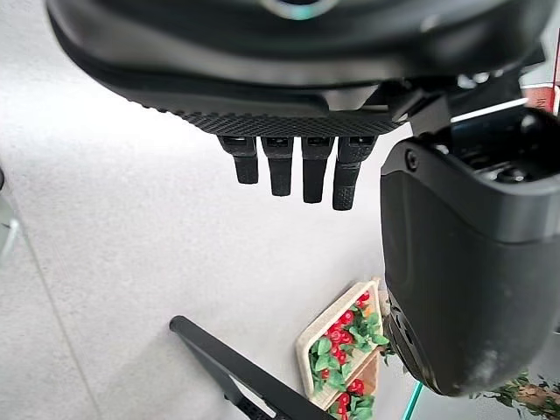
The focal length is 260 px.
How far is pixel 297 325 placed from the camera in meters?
0.844

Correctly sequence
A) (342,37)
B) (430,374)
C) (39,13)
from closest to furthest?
1. (342,37)
2. (430,374)
3. (39,13)

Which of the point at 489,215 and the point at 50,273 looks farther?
the point at 50,273

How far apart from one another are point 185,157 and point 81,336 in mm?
337

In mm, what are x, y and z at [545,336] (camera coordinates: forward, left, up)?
(70, -67, -31)

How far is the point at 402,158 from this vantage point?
78mm

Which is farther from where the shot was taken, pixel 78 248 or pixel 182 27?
pixel 78 248

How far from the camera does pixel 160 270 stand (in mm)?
491

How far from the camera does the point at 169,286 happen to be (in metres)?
0.509

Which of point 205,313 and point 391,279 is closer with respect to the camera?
point 391,279

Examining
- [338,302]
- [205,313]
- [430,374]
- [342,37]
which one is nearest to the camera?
[342,37]

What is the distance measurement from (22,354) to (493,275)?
0.545 metres

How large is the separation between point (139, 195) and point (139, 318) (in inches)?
8.65

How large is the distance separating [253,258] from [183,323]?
0.712 ft

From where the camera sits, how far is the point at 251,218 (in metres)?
0.643

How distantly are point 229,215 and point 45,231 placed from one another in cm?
30.4

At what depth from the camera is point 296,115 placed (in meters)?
0.068

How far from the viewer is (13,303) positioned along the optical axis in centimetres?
34.8

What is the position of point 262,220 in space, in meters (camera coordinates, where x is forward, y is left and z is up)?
(0.671, 0.079, -0.001)

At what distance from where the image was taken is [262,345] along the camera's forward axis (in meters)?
0.734

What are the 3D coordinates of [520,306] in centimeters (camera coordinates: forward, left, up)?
(6.4, -5.5, -2.1)

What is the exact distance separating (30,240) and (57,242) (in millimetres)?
29

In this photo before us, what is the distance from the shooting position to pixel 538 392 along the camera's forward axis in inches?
35.21
